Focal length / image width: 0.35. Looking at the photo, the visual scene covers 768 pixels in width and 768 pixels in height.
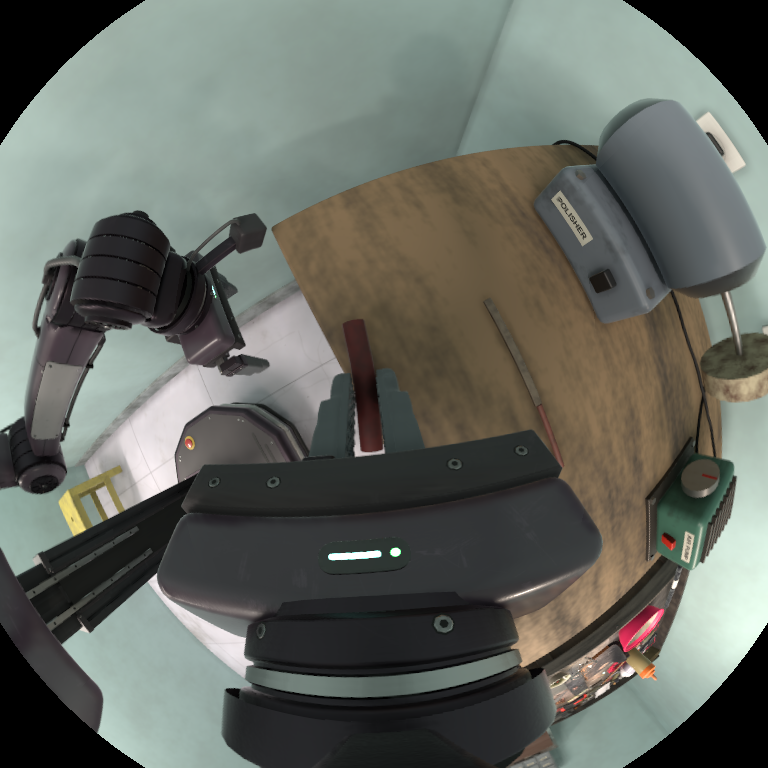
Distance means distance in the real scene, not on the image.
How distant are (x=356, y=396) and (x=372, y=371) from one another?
17 mm

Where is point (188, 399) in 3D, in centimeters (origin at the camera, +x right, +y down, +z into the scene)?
(-88.5, 7.0, 101.3)

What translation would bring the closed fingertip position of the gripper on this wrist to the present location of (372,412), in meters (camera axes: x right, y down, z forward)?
(0.005, 0.015, -0.008)

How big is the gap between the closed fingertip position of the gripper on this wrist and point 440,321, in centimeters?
8.1

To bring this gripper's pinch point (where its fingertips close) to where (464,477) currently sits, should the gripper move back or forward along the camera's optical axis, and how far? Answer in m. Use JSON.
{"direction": "back", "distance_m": 0.098}

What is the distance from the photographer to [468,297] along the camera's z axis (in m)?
0.200

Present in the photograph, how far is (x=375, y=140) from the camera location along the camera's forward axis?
450 mm

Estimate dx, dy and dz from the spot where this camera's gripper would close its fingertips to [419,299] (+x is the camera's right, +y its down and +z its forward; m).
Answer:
(0.038, -0.065, 0.035)

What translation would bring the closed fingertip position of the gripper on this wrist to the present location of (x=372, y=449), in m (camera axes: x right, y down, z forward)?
(0.005, 0.037, -0.009)

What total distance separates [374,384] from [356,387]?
0.42 inches

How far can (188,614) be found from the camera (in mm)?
1000

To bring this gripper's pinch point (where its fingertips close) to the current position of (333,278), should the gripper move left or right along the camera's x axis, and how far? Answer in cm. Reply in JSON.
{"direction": "left", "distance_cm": 2.8}

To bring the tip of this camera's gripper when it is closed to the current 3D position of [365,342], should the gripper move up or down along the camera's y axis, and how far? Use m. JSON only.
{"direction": "up", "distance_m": 0.025}

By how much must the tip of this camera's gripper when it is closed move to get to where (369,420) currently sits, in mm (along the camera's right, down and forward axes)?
(3, 20, -9)

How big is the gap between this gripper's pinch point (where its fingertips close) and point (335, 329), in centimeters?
5.9

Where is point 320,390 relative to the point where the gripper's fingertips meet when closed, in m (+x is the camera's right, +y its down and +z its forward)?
(-0.233, 0.024, 0.868)

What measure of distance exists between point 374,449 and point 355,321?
0.247 feet

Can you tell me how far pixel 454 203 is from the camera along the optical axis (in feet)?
0.656

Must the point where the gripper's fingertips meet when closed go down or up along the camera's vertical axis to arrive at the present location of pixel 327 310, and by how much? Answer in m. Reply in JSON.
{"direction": "up", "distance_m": 0.056}

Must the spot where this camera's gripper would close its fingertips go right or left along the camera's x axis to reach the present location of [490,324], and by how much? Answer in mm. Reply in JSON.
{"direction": "right", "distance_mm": 95}
